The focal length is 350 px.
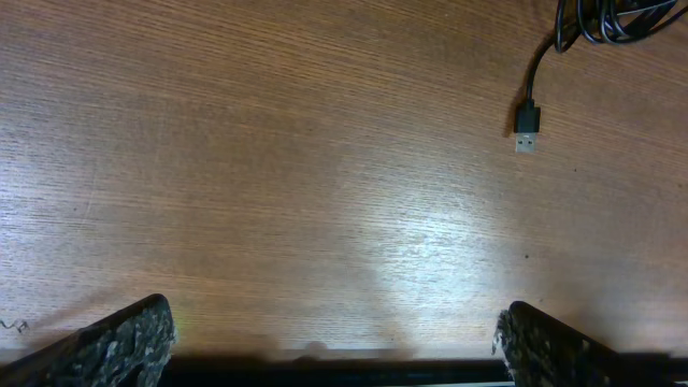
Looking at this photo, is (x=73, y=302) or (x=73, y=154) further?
(x=73, y=302)

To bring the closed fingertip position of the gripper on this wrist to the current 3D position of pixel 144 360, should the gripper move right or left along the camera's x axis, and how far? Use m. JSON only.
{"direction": "left", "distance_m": 0.047}

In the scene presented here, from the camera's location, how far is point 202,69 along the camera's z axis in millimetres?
188

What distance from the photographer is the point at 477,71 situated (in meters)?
0.220

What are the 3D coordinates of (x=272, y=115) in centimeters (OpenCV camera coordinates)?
(-4.3, -4.6, 20.6)

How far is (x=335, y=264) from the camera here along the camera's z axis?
265 mm

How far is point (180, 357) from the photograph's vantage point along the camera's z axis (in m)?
0.275

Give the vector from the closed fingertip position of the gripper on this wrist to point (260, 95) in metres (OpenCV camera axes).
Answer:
(-0.047, -0.091, 0.105)

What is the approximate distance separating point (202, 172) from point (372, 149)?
10.7 centimetres

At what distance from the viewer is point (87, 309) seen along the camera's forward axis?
0.784 feet

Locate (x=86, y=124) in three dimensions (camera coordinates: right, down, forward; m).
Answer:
(-0.141, -0.038, 0.188)

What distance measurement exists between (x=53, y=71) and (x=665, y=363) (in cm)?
67.8

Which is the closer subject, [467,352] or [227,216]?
[227,216]

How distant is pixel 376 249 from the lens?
26.6 cm

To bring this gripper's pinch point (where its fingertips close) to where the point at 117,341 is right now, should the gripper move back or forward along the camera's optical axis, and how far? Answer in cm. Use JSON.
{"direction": "back", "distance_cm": 2.3}

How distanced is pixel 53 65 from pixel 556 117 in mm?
306

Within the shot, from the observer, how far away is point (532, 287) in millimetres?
323

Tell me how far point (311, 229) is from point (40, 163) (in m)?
0.161

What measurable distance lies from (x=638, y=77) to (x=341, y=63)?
21.5 cm

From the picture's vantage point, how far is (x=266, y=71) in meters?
0.195

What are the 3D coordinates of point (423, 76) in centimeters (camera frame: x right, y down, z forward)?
(4.8, -7.2, 21.4)

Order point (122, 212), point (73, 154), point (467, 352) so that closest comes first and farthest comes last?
point (73, 154)
point (122, 212)
point (467, 352)

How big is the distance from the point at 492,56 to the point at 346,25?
3.75 inches

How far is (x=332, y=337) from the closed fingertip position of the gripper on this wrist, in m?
0.222

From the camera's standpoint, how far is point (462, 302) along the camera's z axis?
0.313 m

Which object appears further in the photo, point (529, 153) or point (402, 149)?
point (529, 153)

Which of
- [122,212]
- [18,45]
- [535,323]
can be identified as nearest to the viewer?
[535,323]
